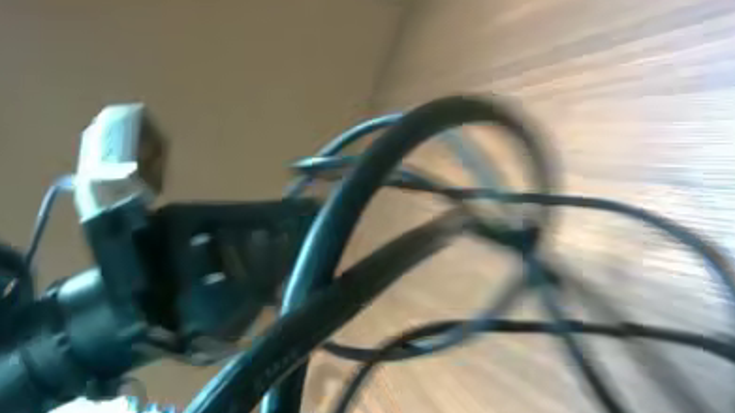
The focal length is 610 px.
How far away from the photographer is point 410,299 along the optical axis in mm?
579

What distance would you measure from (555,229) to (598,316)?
77 millimetres

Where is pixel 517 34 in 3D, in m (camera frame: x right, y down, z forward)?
(0.127, -0.148, 0.553)

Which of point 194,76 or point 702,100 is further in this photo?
point 194,76

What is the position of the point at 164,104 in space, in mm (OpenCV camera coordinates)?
(-280, -141, 812)

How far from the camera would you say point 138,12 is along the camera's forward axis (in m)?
0.790

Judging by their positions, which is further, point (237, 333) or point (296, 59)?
point (296, 59)

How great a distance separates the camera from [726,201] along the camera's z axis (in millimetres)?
313

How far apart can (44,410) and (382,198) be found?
0.507 meters

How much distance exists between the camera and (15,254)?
0.928 ft

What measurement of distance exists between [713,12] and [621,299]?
0.535ft

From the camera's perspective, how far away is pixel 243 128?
0.841 m

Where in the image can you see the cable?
[329, 263]

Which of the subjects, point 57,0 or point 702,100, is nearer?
point 702,100

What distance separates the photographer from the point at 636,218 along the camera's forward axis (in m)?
0.360

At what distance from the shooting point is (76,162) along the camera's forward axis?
800 mm

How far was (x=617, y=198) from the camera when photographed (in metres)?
0.379

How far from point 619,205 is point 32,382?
0.328m
